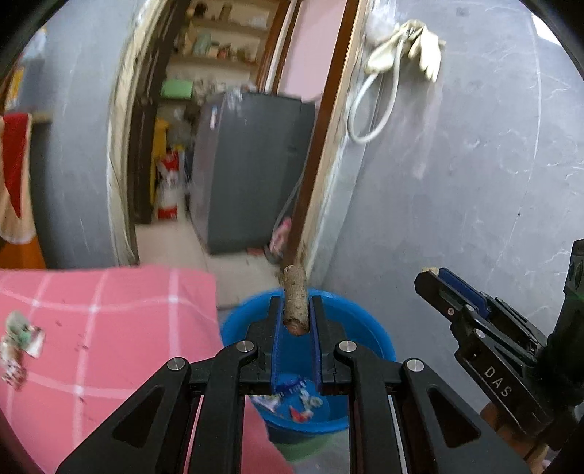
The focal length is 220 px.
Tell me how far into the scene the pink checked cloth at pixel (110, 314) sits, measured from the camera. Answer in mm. The depth is 172 mm.
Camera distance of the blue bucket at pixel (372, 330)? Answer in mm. 349 mm from the camera.
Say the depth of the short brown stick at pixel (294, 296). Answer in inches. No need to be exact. Depth: 4 in.
